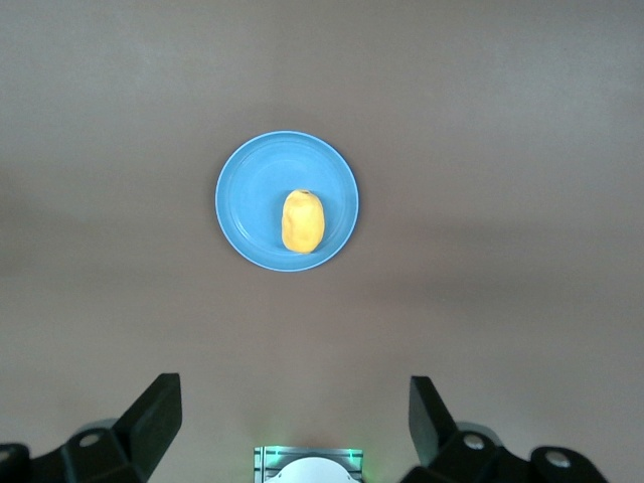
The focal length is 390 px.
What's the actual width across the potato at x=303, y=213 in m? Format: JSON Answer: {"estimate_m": 0.057}
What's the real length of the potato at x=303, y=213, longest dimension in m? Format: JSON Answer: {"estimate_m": 0.087}
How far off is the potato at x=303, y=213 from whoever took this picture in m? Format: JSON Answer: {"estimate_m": 0.515}
